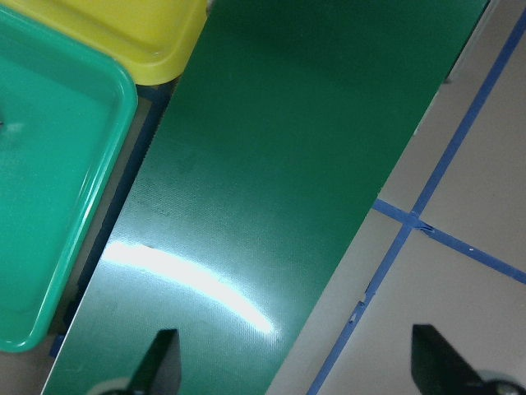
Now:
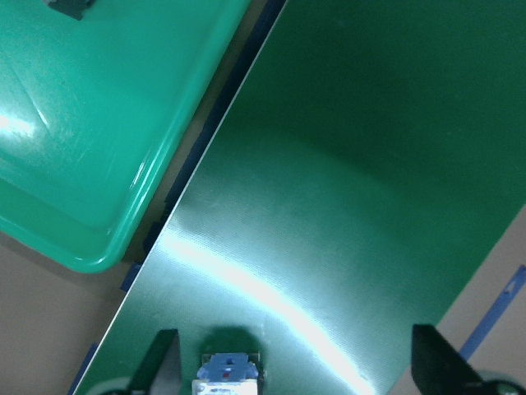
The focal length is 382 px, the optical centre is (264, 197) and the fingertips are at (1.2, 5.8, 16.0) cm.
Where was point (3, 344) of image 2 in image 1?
out of view
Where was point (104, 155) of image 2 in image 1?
[19, 257]
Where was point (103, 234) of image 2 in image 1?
[29, 315]
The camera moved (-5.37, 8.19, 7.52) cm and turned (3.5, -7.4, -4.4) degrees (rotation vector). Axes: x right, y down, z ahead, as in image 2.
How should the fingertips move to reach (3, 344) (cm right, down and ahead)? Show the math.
Same point in image 1: out of view, so can't triangulate
Depth ≈ 29.4 cm
Right of the camera = (x − centre x) × depth / focal length = (3 − 264) × 29.4 / 382 = -20.1 cm
Down from the camera = (y − centre y) × depth / focal length = (344 − 197) × 29.4 / 382 = 11.3 cm
Offset = (right, down, depth) − fingertips = (-20.1, 11.3, 29.4) − (1.2, 5.8, 16.0) = (-21.3, 5.5, 13.4) cm
Would the fingertips close on that exact spot? no
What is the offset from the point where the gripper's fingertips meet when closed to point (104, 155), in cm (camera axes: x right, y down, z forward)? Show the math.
Same point in image 1: (19, 257)
Lens distortion: small
With the camera's turn undone = (19, 257) rotated by (-3.5, 7.4, 4.4) degrees = (77, 260)
Disparity in y = 260 − 155 = 105 px
Pixels from centre = 260 − 197 = 63 px
Depth = (focal length × move down − pixels from centre × move ahead) / disparity = (382 × 8.19 − 63 × 7.52) / 105 = (3128.58 − 473.76) / 105 = 2654.82 / 105 = 25.3 cm
Right of the camera = (x − centre x) × depth / focal length = (104 − 264) × 25.3 / 382 = -10.6 cm
Down from the camera = (y − centre y) × depth / focal length = (155 − 197) × 25.3 / 382 = -2.8 cm
Offset = (right, down, depth) − fingertips = (-10.6, -2.8, 25.3) − (1.2, 5.8, 16.0) = (-11.8, -8.6, 9.3) cm
Would the fingertips close on that exact spot? no
